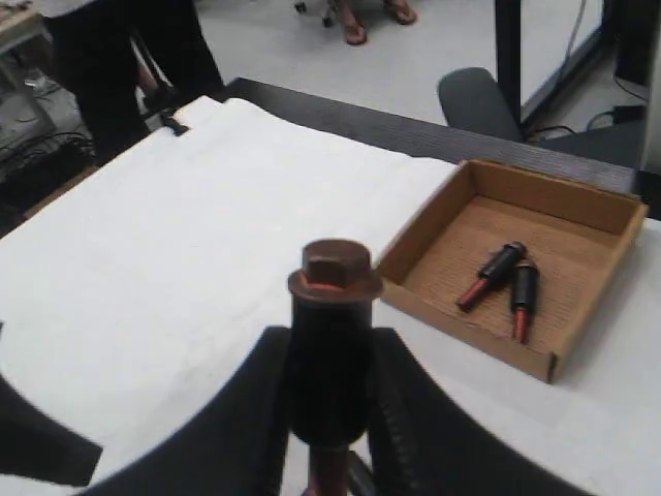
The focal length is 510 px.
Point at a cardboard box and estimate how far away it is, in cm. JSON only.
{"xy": [576, 227], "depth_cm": 43.2}
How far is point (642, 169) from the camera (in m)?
0.464
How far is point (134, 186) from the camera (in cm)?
68.0
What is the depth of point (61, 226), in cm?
65.6
